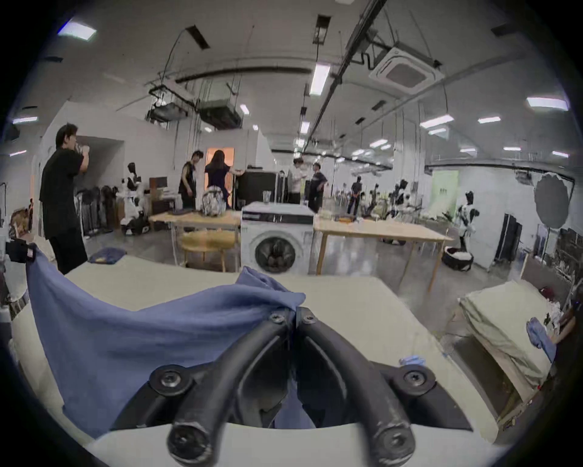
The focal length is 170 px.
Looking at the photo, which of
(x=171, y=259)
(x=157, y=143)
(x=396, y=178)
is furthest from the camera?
(x=396, y=178)

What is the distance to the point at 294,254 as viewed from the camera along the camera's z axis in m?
1.466

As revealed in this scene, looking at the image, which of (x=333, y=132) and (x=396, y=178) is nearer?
(x=396, y=178)

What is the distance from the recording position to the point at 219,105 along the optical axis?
3.889m

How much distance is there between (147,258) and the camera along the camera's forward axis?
1.968 meters

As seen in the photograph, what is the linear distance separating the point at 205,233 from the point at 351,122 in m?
8.625

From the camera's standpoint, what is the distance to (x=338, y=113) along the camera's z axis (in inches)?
277.68

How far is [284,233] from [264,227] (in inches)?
6.37

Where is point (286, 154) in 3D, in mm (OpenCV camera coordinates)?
(-239, -3888, 7978)

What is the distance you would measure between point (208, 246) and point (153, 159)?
5061mm

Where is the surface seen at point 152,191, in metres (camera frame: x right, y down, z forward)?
(-4.179, -1.259, 3.994)

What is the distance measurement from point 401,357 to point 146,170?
21.131 feet

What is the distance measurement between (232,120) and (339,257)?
212.09 inches

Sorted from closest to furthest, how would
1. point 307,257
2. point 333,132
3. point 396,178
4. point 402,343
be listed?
1. point 402,343
2. point 307,257
3. point 396,178
4. point 333,132

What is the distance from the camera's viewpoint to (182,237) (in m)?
1.783

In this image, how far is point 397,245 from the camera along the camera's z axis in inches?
146.60

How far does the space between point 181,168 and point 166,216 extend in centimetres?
492.9

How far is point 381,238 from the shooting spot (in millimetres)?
1405

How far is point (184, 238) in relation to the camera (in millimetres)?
1772

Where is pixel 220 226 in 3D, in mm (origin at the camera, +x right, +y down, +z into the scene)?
(-618, -64, 1435)

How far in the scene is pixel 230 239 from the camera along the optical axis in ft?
6.131

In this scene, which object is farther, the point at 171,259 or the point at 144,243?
the point at 144,243

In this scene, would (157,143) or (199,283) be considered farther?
(157,143)
